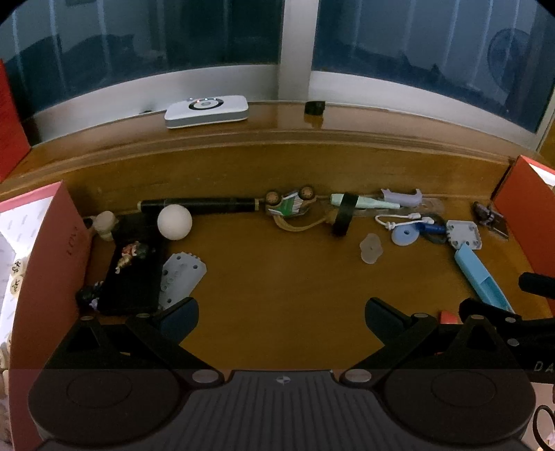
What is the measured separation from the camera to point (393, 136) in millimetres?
288

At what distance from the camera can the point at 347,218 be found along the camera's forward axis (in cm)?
26.7

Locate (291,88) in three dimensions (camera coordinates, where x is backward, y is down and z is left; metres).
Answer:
(-0.311, -0.204, -0.011)

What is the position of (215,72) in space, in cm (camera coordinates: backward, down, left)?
(-30.4, -23.6, 9.6)

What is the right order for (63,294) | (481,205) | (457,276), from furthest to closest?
(481,205) → (457,276) → (63,294)

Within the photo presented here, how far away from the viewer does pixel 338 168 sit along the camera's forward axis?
30.0cm

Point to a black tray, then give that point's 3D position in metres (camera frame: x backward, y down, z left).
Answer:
[134, 274], at (-0.229, 0.037, 0.151)

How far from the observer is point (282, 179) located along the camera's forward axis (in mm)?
301

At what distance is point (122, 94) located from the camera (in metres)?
0.293

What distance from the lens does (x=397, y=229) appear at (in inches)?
12.02

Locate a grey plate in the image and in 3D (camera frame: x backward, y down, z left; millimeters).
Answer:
[182, 276], at (-243, 38, 101)

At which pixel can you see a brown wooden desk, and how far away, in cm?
(278, 264), 26.8 cm

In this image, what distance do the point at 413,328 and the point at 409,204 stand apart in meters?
0.292

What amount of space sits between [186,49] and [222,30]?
0.058 meters

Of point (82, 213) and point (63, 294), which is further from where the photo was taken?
point (82, 213)

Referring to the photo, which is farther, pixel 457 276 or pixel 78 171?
pixel 457 276

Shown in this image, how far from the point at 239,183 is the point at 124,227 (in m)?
0.149

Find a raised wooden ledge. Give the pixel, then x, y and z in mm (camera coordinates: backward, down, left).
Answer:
(278,121), at (-278, -134, 7)

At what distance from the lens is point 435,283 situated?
26.1 centimetres

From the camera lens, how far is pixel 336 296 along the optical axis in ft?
0.812

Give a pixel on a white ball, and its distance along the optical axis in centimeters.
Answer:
(174, 222), 25.6 centimeters

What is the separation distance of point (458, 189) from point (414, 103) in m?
0.160
